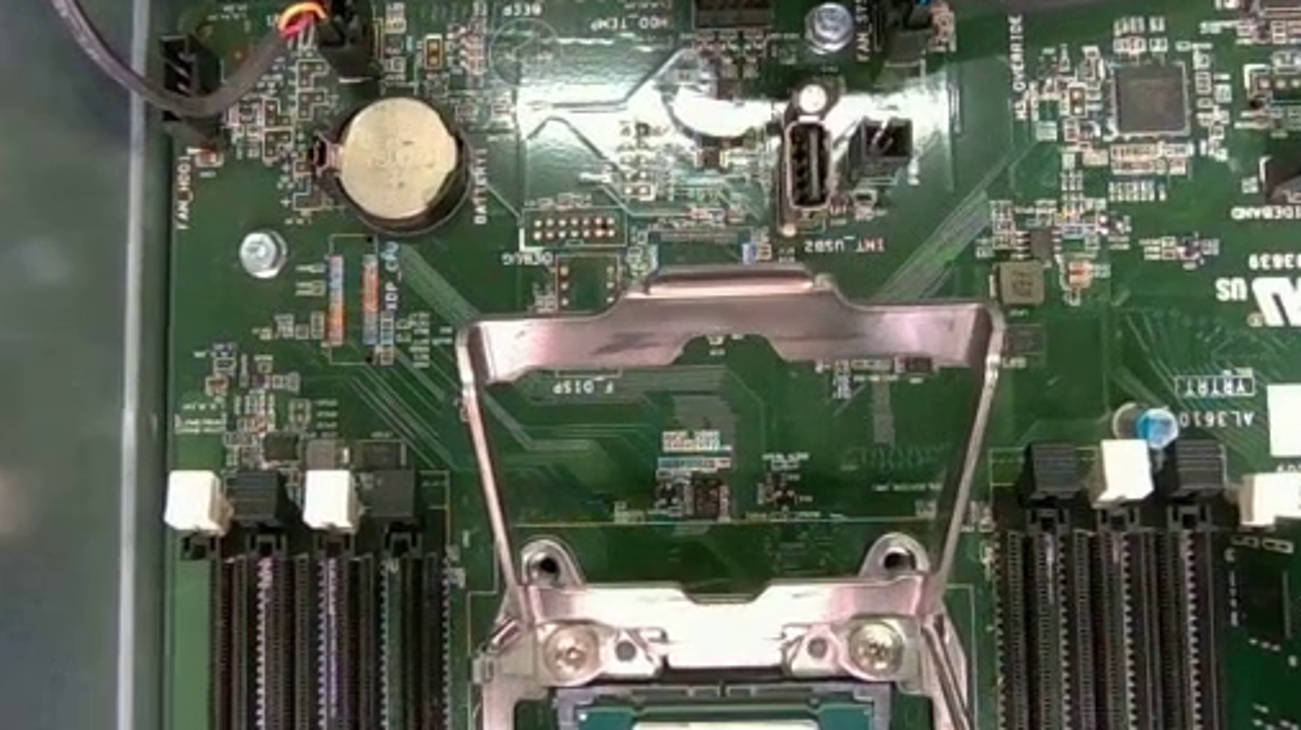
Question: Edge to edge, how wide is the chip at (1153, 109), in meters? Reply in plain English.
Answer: The estimated width of the chip at (1153, 109) is 0.012 m.

